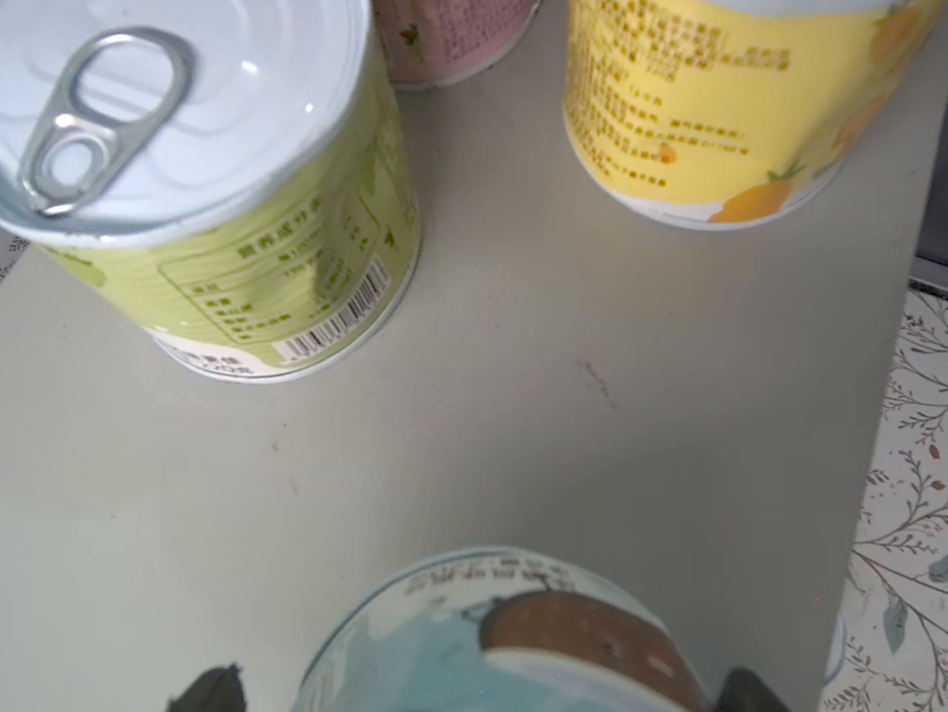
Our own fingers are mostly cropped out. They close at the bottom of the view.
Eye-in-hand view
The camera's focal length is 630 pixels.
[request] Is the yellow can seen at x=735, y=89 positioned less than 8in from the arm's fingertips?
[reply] yes
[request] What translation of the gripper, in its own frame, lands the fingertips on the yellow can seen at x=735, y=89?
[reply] right 1.9in, up 2.9in, forward 2.5in
